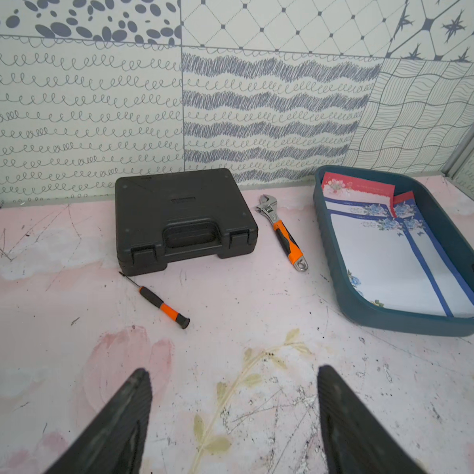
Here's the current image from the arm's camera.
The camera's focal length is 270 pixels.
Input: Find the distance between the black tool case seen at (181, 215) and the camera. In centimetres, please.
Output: ~45.1 centimetres
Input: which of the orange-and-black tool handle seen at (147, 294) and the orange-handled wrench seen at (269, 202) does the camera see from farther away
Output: the orange-handled wrench
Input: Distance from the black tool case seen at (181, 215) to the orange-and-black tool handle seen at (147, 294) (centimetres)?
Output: ~13.1 centimetres
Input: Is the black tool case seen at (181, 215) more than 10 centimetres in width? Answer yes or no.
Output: yes
